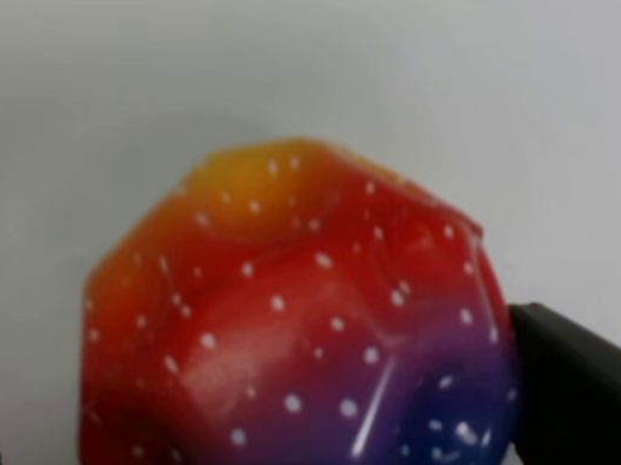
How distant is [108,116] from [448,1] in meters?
0.070

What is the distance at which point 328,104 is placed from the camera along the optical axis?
0.139 meters

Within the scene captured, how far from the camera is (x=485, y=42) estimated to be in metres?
0.141

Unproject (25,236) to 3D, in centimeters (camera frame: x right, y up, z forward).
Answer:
(-5.4, -0.1, 13.6)

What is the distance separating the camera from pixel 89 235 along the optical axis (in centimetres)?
13.5

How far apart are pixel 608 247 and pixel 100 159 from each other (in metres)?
0.098

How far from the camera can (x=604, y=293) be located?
5.35 inches

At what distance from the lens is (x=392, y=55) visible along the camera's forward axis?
0.141 m

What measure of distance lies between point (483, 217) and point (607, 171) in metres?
0.024

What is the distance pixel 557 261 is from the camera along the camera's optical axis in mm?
137

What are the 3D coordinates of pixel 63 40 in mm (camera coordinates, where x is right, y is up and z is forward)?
(-49, 38, 143)

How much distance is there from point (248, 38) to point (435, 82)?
3.8 centimetres

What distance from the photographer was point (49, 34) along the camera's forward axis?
0.469 feet

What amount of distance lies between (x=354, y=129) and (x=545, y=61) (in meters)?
0.039

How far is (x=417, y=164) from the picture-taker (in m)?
0.138

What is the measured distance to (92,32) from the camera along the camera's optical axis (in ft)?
0.468

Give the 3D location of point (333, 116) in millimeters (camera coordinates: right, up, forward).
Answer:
(4, 23, 139)
